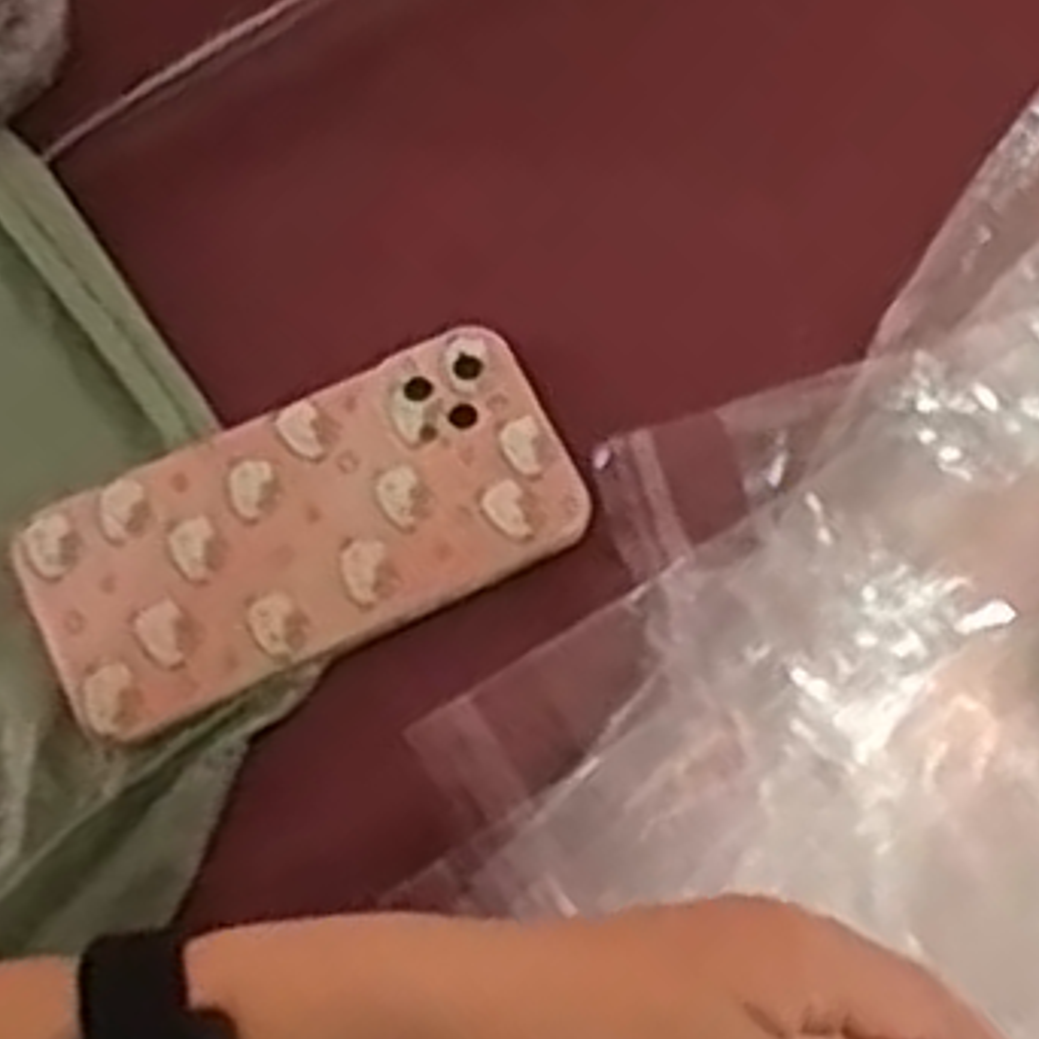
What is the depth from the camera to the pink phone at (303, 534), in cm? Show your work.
Edges: (44, 647), (551, 422)
Physical span parallel to the image plane ≈ 17.2 cm
Apparent span = √((551 - 44)² + (647 - 422)²) = 555 px
Focal length ≈ 1910 px
Depth = focal length × physical span / apparent span = 1910 × 17.2 / 555 = 59.2 cm
